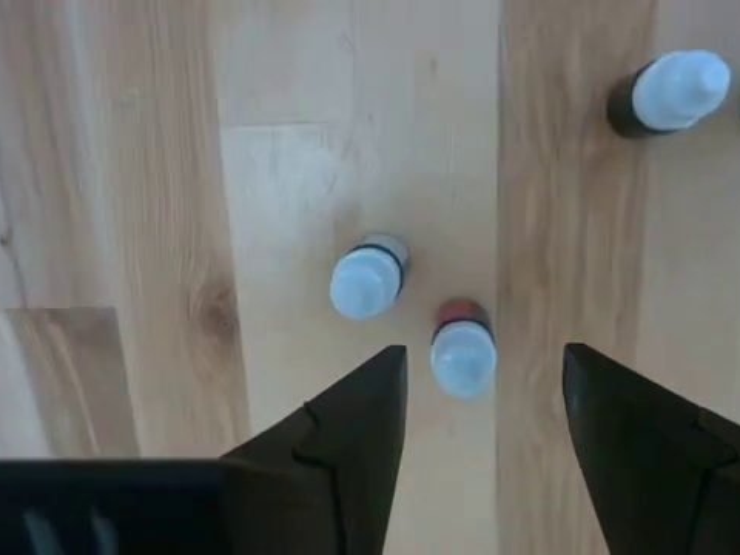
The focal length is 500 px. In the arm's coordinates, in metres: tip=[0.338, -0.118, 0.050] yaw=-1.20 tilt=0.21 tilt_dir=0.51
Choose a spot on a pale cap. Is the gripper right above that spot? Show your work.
Pale cap: pixel (463, 350)
Spot straight below the gripper: (484, 346)
Offset right in the picture ≈ -0.005 m
Offset up in the picture ≈ -0.001 m
Picture right, in the arm's axes = (cos(yaw), sin(yaw)) = (cos(-1.20), sin(-1.20)) = (0.362, -0.932)
Picture up, in the arm's axes = (-sin(yaw), cos(yaw)) = (0.932, 0.362)
Move = offset right * picture right + offset up * picture up = -0.005 * (0.362, -0.932) + (-0.001) * (0.932, 0.362) = (-0.003, 0.004) m
Target = tip + move = (0.338, -0.118) + (-0.003, 0.004) = (0.335, -0.114) m
Distance to move = sqrt((-0.003)^2 + 0.004^2) = 0.005 m
Lined up (within 0.02 m)? 0.005 < 0.02, so yes
